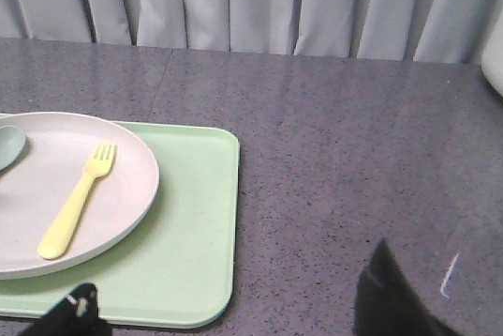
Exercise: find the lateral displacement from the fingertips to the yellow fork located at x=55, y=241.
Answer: The sideways correction needed to align the end effector with the yellow fork located at x=55, y=241 is 5.6 inches left.
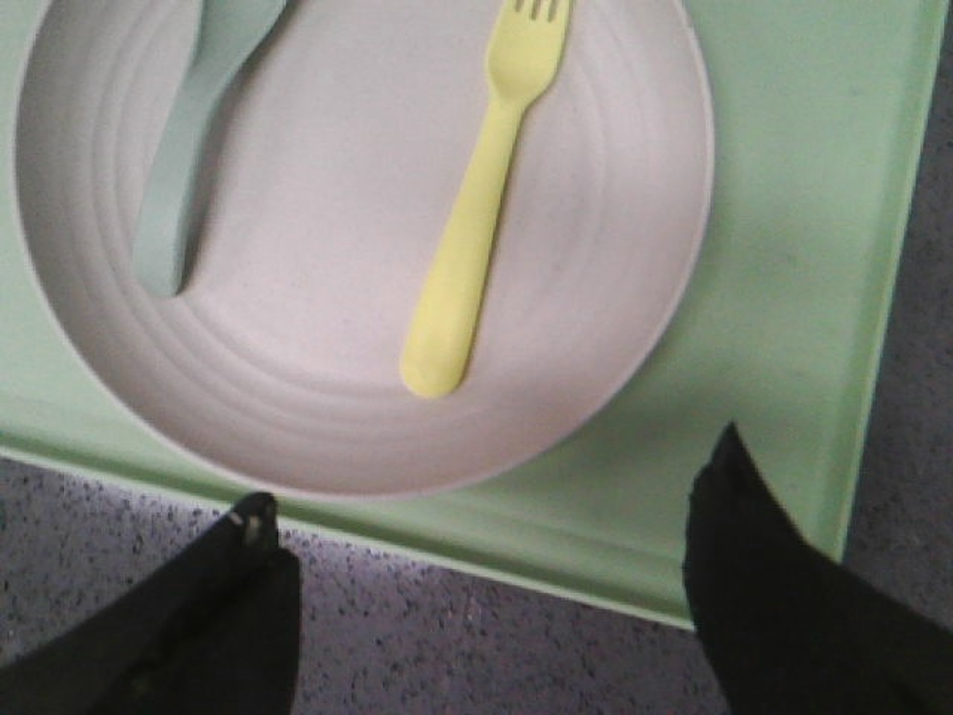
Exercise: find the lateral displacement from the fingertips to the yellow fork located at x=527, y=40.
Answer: The sideways correction needed to align the end effector with the yellow fork located at x=527, y=40 is 0.6 inches right.
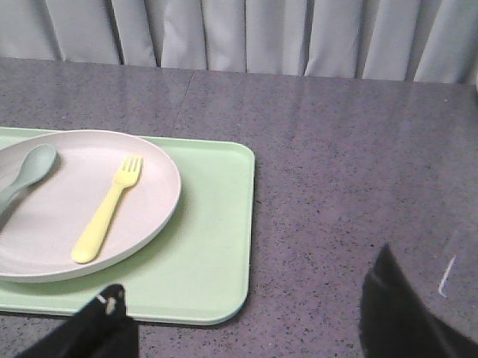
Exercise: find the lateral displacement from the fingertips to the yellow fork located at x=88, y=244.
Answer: The sideways correction needed to align the end effector with the yellow fork located at x=88, y=244 is 5.6 inches left.
